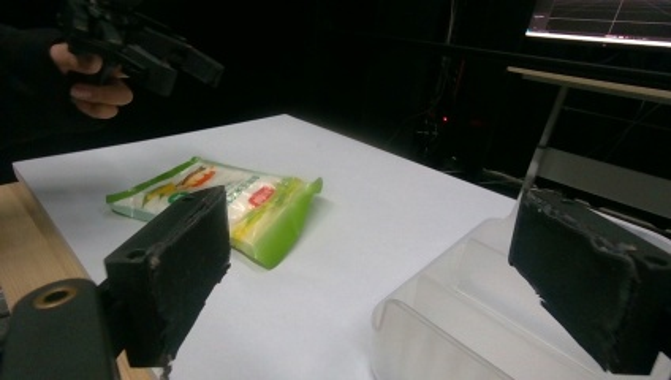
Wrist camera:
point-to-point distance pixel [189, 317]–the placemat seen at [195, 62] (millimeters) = no placemat in view
depth to pixel [29, 285] (millimeters) = 311
